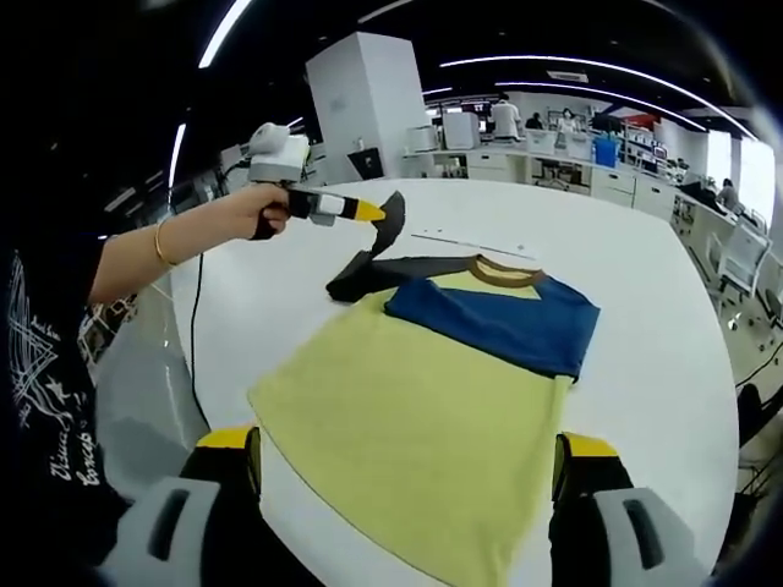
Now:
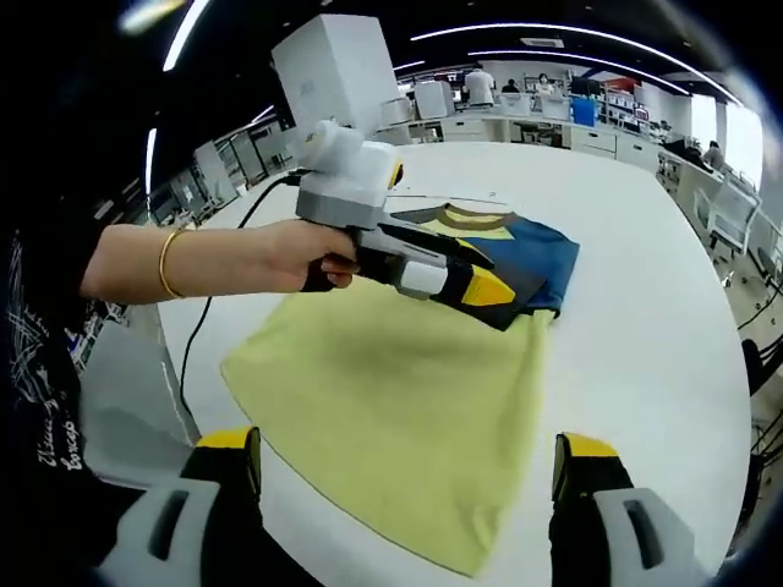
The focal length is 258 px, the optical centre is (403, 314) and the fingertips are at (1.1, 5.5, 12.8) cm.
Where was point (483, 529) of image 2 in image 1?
[496, 559]
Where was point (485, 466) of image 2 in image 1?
[502, 508]
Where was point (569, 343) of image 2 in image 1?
[585, 405]
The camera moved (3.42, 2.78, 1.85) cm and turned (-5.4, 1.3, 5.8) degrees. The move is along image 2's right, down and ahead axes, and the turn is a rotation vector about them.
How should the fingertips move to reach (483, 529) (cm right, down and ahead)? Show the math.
In image 1: (496, 559)
Lens distortion: too large to triangulate
Depth ≈ 12.4 cm
Right of the camera ≈ 5.4 cm
Down from the camera ≈ 14.7 cm
From the fingertips = (right, down, depth) - fingertips = (5.4, 14.7, 12.4) - (1.1, 5.5, 12.8) = (4.3, 9.2, -0.4) cm
Between the fingers? no
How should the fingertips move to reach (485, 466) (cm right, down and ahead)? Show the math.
In image 1: (502, 508)
Lens distortion: too large to triangulate
Depth ≈ 15.7 cm
Right of the camera ≈ 5.9 cm
Down from the camera ≈ 11.0 cm
From the fingertips = (right, down, depth) - fingertips = (5.9, 11.0, 15.7) - (1.1, 5.5, 12.8) = (4.8, 5.5, 2.9) cm
Between the fingers? no
